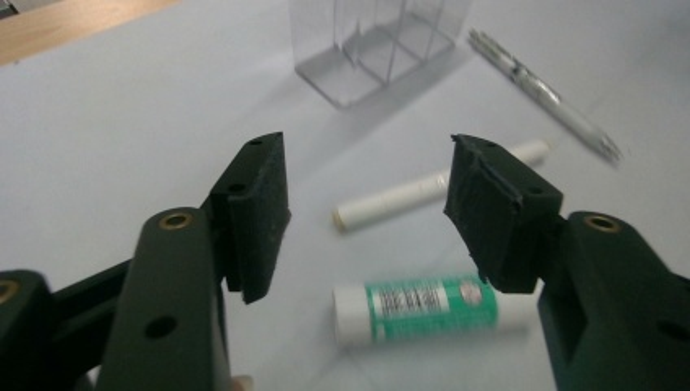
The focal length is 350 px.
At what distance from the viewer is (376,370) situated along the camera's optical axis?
0.523 ft

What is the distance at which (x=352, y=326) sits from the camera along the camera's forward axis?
0.150 metres

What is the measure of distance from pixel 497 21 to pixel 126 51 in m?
0.305

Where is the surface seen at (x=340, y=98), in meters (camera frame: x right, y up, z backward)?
(-0.003, 0.068, -0.246)

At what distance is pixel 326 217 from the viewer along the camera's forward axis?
0.651 feet

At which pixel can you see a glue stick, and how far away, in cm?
(422, 307), 15.1 cm

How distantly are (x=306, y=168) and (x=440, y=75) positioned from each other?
0.132 meters

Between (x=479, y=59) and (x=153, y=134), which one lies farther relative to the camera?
(x=479, y=59)

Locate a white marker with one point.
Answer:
(443, 184)

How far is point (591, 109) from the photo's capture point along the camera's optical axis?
10.11 inches

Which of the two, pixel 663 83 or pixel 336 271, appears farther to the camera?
pixel 663 83

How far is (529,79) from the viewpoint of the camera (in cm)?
25.8

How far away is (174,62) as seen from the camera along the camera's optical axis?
0.259 metres

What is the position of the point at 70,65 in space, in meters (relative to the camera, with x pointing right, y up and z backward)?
(-0.196, 0.093, -0.250)

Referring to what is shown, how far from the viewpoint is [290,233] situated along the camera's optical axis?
0.630ft

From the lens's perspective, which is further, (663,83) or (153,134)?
(663,83)

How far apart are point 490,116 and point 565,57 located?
4.17 inches

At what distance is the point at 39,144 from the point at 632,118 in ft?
1.305

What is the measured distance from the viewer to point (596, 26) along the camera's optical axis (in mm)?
315
